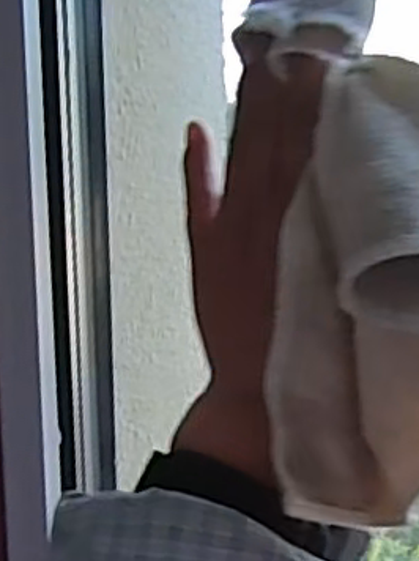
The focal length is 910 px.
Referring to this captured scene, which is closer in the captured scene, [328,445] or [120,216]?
[328,445]

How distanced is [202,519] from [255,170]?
143 mm

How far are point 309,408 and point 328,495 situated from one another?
33 millimetres

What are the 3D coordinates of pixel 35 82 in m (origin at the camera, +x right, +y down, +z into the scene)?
(-0.095, -0.108, 0.491)

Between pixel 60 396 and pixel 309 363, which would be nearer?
pixel 309 363

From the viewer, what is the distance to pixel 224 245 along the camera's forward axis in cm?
37.2

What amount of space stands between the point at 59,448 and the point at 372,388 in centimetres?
27.4

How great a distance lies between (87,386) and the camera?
1.768ft

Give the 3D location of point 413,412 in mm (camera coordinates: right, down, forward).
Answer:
(64, 42, 294)

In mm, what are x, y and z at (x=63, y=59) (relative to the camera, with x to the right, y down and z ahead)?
(-81, -123, 504)

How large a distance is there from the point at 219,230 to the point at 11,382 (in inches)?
8.06

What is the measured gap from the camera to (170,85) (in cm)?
62.6

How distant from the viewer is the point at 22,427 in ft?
1.73

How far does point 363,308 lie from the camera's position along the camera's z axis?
0.28m

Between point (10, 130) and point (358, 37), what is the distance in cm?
24.8

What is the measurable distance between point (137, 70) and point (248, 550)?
395 mm

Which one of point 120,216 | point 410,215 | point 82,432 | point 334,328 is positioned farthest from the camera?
point 120,216

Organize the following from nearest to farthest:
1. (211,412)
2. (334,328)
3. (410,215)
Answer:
(410,215) < (334,328) < (211,412)

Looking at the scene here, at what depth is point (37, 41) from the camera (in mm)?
487

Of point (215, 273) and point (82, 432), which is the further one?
point (82, 432)

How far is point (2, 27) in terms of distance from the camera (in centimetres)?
48.3

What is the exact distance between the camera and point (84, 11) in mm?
506

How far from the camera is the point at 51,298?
0.52 metres
